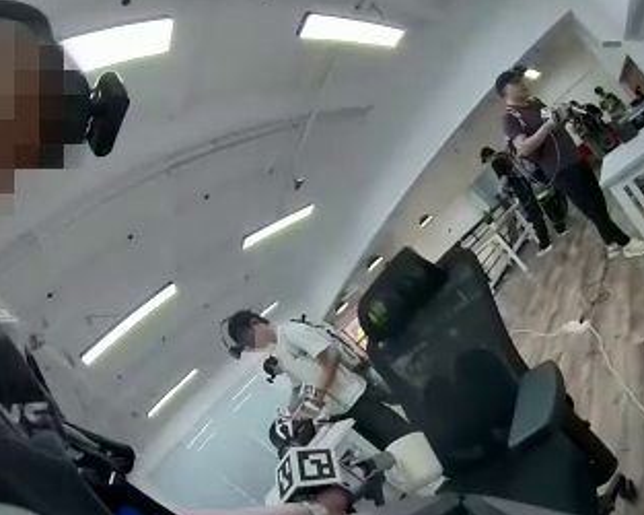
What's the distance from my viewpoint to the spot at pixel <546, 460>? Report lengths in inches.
15.9
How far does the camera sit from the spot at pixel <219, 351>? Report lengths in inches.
233.4
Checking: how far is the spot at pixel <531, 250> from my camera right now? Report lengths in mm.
3802
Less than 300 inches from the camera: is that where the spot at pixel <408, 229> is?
Yes.
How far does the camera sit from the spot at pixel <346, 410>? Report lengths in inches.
60.6
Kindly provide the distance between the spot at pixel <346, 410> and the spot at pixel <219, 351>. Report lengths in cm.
491.1
